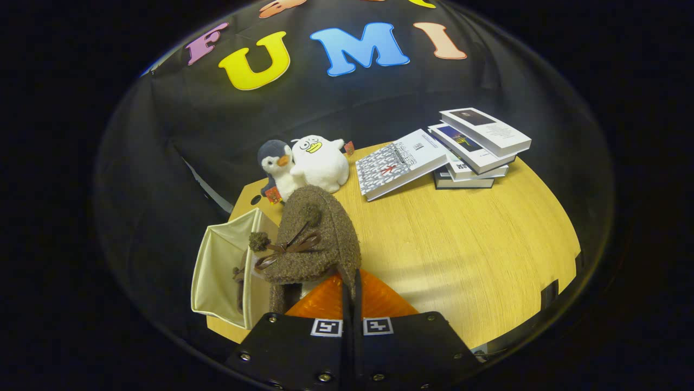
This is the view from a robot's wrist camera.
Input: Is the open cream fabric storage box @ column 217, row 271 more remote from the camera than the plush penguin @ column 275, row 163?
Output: no
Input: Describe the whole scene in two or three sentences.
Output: A wide-angle view looks over a light wooden table, with a gripper in the foreground holding a fuzzy brown item beside a pale open box. Two plush toys sit together further back, near a patterned book and a stack of other books. Behind the table is a dark backdrop with large colourful letters on it.
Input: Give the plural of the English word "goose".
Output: Geese
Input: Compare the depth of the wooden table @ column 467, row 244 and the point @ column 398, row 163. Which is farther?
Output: the point @ column 398, row 163
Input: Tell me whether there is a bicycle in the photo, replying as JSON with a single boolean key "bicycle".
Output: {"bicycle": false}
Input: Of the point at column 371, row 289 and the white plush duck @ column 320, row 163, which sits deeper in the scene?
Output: the white plush duck @ column 320, row 163
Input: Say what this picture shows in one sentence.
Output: A gripper holds a fuzzy brown item over a wooden table with plush toys, books and a pale fabric box on it.
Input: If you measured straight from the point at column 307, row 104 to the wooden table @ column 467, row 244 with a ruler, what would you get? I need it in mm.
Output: 770 mm
